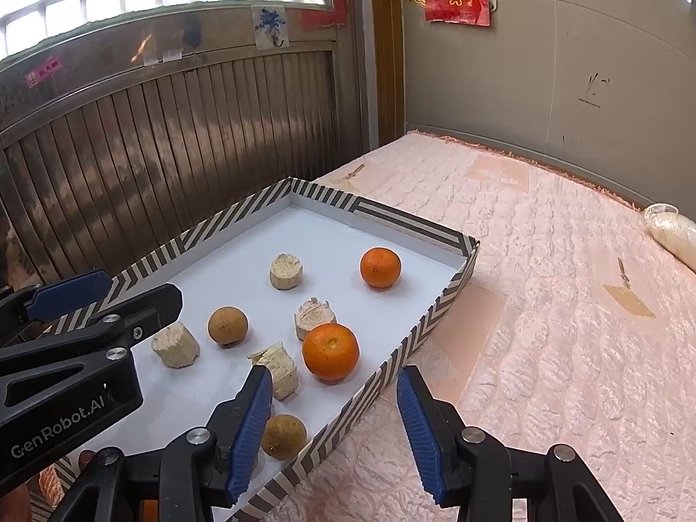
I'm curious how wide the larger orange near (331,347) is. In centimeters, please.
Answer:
3.3 cm.
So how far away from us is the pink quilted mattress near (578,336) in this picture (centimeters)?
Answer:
20.0 cm.
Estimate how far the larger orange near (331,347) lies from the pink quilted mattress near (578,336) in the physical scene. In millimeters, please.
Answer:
204 mm.
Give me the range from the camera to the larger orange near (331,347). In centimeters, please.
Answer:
17.9 cm.
